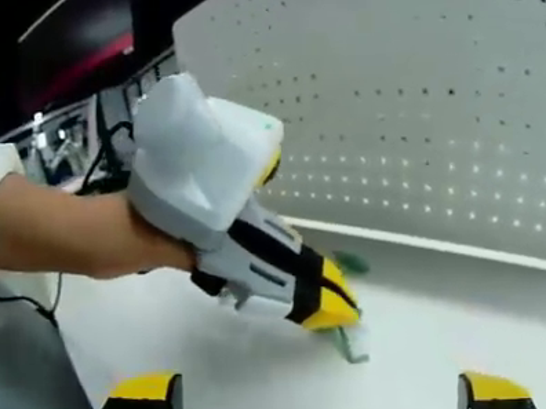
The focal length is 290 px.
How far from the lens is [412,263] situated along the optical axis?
283mm

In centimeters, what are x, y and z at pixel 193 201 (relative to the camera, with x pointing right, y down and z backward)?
(-3.9, -0.2, -13.9)

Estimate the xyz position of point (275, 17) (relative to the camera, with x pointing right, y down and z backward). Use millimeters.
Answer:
(-7, -237, -315)

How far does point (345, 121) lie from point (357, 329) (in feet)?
0.73

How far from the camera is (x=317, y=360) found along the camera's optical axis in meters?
0.20

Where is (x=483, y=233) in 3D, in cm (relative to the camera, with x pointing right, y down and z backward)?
(22.4, 2.6, -25.4)

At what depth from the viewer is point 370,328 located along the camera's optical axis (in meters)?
0.22

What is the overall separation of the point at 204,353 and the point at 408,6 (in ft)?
1.25

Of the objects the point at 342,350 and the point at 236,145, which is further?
the point at 342,350

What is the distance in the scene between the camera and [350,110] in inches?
12.12

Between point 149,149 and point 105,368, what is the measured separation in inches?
9.54

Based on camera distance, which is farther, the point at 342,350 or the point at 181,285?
the point at 181,285

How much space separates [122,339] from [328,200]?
0.31 m

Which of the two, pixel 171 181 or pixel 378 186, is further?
pixel 378 186

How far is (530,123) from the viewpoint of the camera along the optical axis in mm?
183

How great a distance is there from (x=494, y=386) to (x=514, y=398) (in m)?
0.01

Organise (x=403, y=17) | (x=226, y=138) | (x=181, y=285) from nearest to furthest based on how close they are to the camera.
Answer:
1. (x=226, y=138)
2. (x=403, y=17)
3. (x=181, y=285)

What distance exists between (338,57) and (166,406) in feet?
1.09

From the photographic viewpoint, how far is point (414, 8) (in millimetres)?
214

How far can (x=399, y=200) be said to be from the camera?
311mm

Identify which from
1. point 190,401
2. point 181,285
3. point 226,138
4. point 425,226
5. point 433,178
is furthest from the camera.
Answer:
point 181,285

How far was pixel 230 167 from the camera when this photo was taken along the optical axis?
0.448ft

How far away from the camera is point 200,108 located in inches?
4.85
